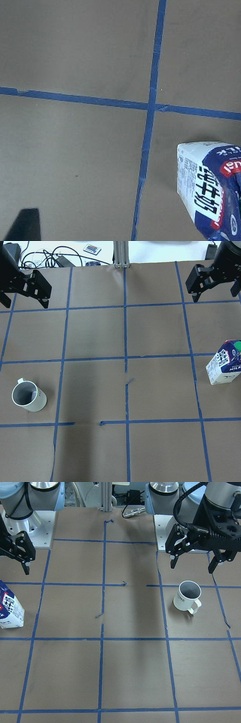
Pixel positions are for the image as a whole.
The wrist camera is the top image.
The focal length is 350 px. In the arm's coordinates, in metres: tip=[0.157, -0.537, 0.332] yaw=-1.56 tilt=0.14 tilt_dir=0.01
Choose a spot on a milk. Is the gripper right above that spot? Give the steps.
Milk: at (230, 204)
Spot straight below the gripper: (128, 134)
Gap right in the image ≈ 0.088 m
Gap up in the image ≈ -0.047 m
Image right, in the arm's axes = (cos(yaw), sin(yaw)) = (cos(-1.56), sin(-1.56)) = (0.011, -1.000)
Image up, in the arm's axes = (-sin(yaw), cos(yaw)) = (1.000, 0.011)
Move = gap right × image right + gap up × image up = 0.088 × (0.011, -1.000) + (-0.047) × (1.000, 0.011) = (-0.046, -0.089) m
Goal = tip + move = (0.157, -0.537) + (-0.046, -0.089) = (0.111, -0.626) m
Distance to move = √((-0.046)² + (-0.089)²) = 0.100 m
Lined up (within 0.02 m)? 0.100 ≥ 0.02, so no
